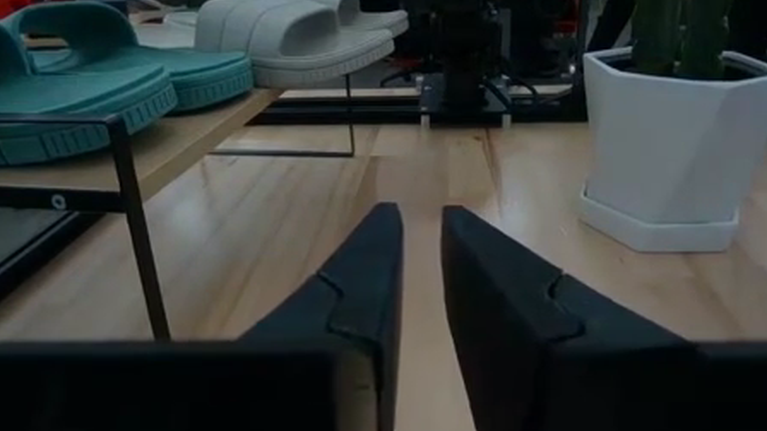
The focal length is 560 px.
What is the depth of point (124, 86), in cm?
28.9
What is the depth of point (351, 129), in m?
0.750
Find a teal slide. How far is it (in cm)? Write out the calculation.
Pixel: (208, 74)
Opposite edges: (6, 20), (250, 88)
Size in the image = sqrt((250 - 6)**2 + (88 - 20)**2) = 253 px
Real size ~ 16.8 cm
Distance = focal length * real size / size in the image = 560 * 16.8 / 253 = 37.2 cm
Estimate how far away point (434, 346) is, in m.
0.352
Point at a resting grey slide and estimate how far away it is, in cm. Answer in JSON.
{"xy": [368, 24], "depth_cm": 50.4}
